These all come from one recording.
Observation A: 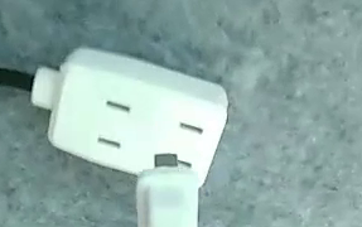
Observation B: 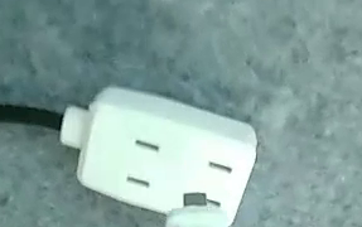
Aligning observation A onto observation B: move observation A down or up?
down
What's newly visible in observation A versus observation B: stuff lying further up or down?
down
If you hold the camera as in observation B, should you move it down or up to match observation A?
down
